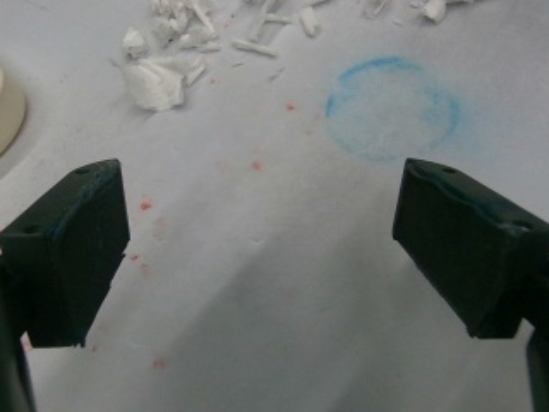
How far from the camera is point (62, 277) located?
0.07m

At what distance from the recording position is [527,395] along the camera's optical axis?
95mm

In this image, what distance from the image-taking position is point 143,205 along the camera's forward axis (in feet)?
0.47

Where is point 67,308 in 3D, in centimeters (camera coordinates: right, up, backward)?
(-4.1, -2.0, -7.0)

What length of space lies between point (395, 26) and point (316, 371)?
13.9cm

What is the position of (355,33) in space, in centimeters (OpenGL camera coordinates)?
(3.5, 7.4, -16.3)

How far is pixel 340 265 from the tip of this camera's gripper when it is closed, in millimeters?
35

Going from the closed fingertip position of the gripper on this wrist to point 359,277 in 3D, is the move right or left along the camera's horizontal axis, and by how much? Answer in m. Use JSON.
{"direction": "right", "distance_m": 0.030}

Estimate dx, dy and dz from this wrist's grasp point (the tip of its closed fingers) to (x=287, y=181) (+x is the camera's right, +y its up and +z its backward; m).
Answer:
(0.009, 0.004, -0.028)

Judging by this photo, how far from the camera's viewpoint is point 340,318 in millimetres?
111

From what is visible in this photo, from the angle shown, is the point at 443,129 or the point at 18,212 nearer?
the point at 443,129

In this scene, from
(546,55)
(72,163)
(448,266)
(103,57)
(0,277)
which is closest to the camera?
(0,277)

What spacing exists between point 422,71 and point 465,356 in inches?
4.00

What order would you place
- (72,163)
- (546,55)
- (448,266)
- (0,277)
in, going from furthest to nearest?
(72,163) → (546,55) → (448,266) → (0,277)

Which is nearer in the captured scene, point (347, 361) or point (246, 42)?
point (347, 361)

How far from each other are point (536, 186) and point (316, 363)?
0.277ft

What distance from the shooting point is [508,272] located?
7.3 centimetres

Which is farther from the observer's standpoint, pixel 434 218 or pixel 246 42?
pixel 246 42

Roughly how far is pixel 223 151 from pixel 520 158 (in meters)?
0.10

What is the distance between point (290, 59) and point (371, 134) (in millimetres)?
54

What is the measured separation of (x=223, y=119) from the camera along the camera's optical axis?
0.510 ft

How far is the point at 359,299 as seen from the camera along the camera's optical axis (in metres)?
0.11

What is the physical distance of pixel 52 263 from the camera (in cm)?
6.6

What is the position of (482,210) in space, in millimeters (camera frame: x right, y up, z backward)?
(41, -1, -77)

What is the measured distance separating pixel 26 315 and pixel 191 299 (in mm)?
58

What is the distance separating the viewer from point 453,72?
5.64 inches

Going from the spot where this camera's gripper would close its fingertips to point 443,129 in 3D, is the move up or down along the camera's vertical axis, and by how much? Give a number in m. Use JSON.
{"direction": "up", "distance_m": 0.022}
